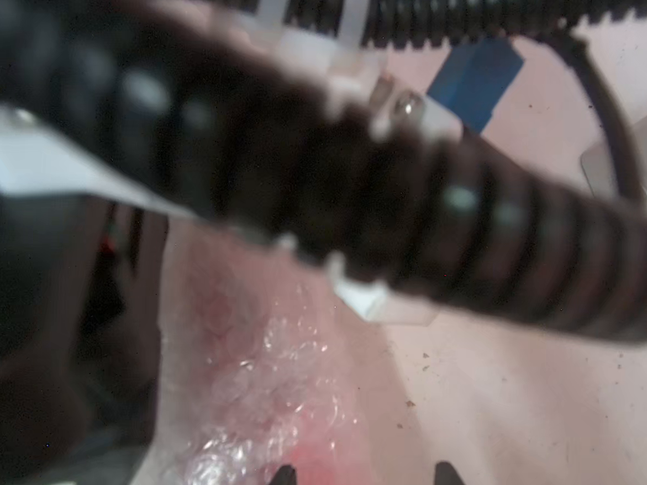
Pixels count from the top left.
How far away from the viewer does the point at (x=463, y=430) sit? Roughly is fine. 15 centimetres.
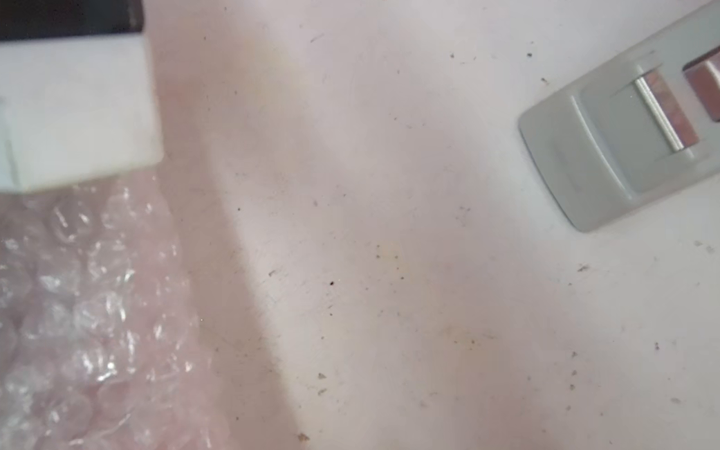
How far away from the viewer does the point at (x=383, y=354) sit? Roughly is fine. 17 centimetres.
